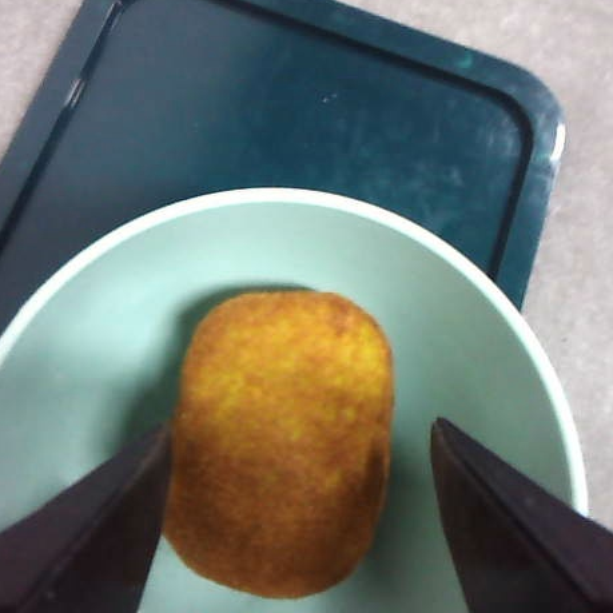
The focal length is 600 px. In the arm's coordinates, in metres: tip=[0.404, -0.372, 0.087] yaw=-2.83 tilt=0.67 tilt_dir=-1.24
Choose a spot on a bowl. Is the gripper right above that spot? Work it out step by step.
Bowl: at (78, 375)
Spot straight below the gripper: (309, 441)
Gap right in the picture: about -0.055 m
Gap up in the picture: about 0.017 m
Picture right, in the arm's axes = (cos(yaw), sin(yaw)) = (cos(-2.83), sin(-2.83)) = (-0.952, -0.307)
Picture up, in the arm's axes = (-sin(yaw), cos(yaw)) = (0.307, -0.952)
Move = gap right * picture right + gap up * picture up = -0.055 * (-0.952, -0.307) + 0.017 * (0.307, -0.952) = (0.058, 0.001) m
Goal = tip + move = (0.404, -0.372) + (0.058, 0.001) = (0.462, -0.371) m
Distance to move = sqrt(0.058^2 + 0.001^2) = 0.058 m
Lined up (within 0.02 m)? 0.058 >= 0.02, so no
